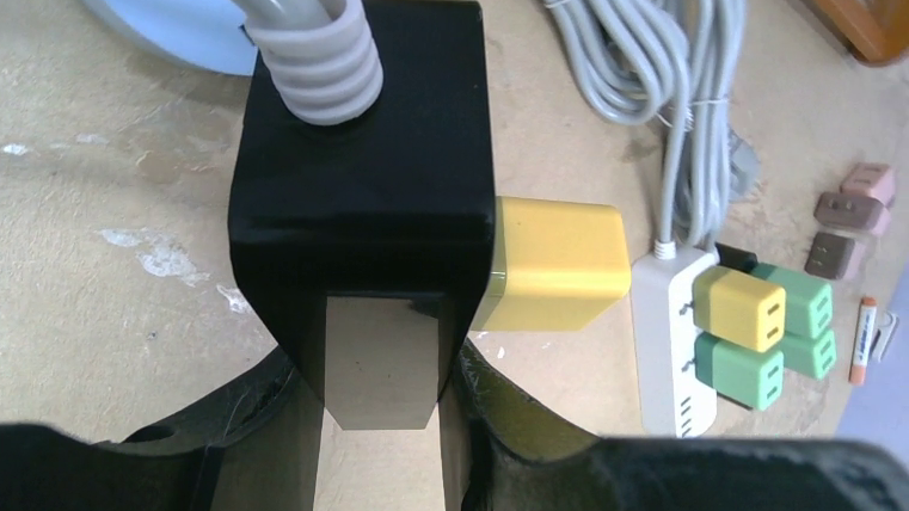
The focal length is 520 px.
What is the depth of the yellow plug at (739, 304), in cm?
34.1
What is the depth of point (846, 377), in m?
0.63
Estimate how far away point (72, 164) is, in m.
0.18
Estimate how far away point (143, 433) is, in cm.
7.5
